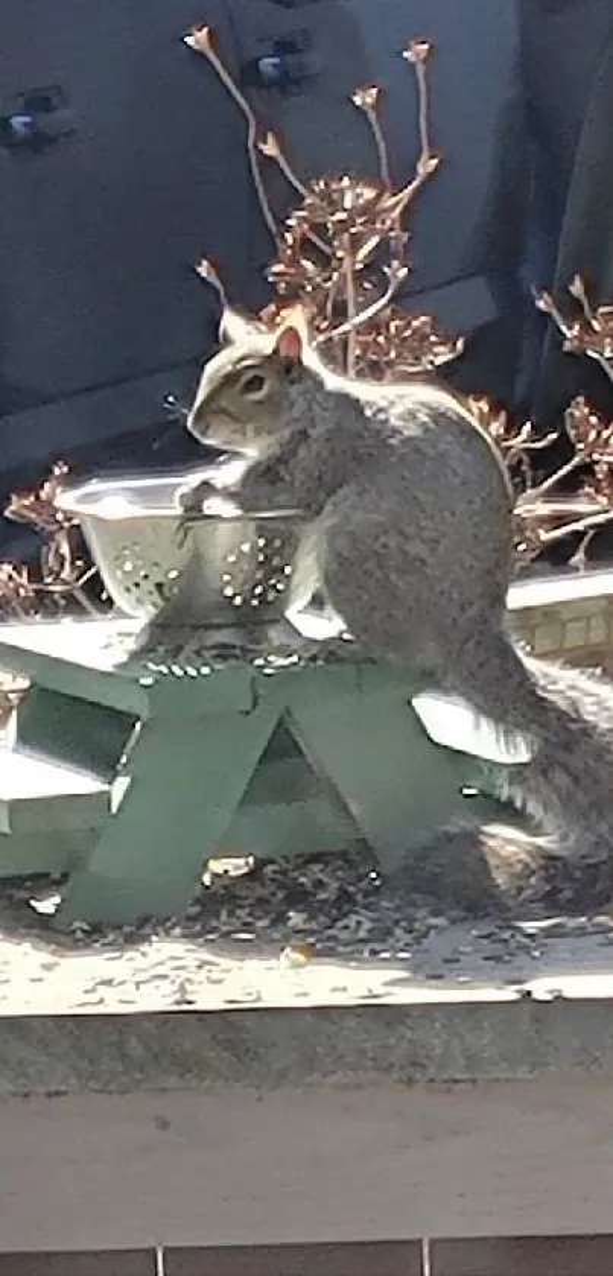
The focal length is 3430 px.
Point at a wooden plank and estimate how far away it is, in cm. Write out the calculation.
Pixel: (169, 815)
Edge pixels: (96, 920), (265, 706)
Size in pixels = √((265 − 96)² + (920 − 706)²) = 273 px
Physical size ≈ 15.3 cm
Depth = focal length × physical size / size in pixels = 3430 × 15.3 / 273 = 192.2 cm
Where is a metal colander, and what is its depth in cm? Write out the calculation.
Pixel: (168, 549)
Edge pixels: (58, 504), (289, 586)
Size in pixels = √((289 − 58)² + (586 − 504)²) = 245 px
Physical size ≈ 14.1 cm
Depth = focal length × physical size / size in pixels = 3430 × 14.1 / 245 = 197.4 cm
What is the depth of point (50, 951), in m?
1.92
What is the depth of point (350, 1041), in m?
1.84
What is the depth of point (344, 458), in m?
1.94
